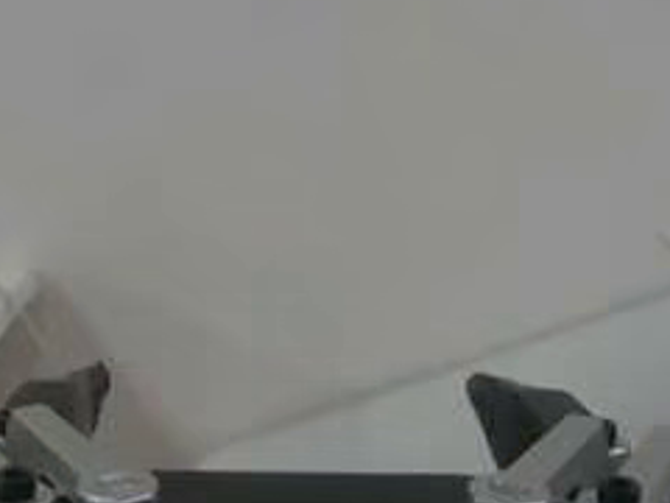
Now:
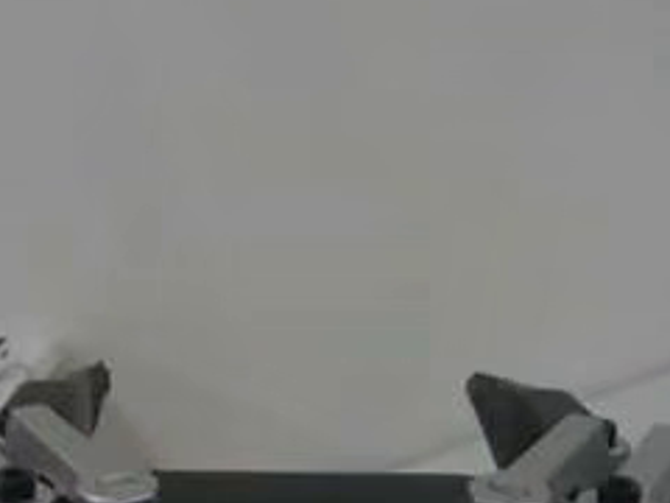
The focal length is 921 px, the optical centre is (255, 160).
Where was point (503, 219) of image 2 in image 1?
[481, 152]
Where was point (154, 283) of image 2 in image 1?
[133, 211]
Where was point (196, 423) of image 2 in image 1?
[173, 350]
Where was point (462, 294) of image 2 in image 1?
[437, 226]
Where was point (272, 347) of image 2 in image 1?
[249, 277]
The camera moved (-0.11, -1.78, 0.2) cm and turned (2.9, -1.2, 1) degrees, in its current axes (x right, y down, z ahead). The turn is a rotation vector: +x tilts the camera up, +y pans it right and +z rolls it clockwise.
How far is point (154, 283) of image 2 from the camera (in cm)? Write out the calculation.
In image 1: (133, 211)
Lens distortion: small
Without the rotation = (133, 211) rotated by (-2.9, 1.2, -1) degrees = (153, 260)
Parallax in y = 260 - 283 = -23 px
Pixels from centre = 260 - 160 = 100 px
Depth = (focal length * move down - pixels from centre * move ahead) / parallax = (921 * (-1.78) - 100 * 0.2) / (-23) = (-1639.38 - 20) / (-23) = -1659.38 / (-23) = 72.1 cm
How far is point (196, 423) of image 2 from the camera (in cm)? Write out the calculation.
In image 1: (173, 350)
Lens distortion: small
Without the rotation = (173, 350) rotated by (-2.9, 1.2, -1) degrees = (195, 400)
Parallax in y = 400 - 423 = -23 px
Pixels from centre = 400 - 160 = 240 px
Depth = (focal length * move down - pixels from centre * move ahead) / parallax = (921 * (-1.78) - 240 * 0.2) / (-23) = (-1639.38 - 48) / (-23) = -1687.38 / (-23) = 73.4 cm
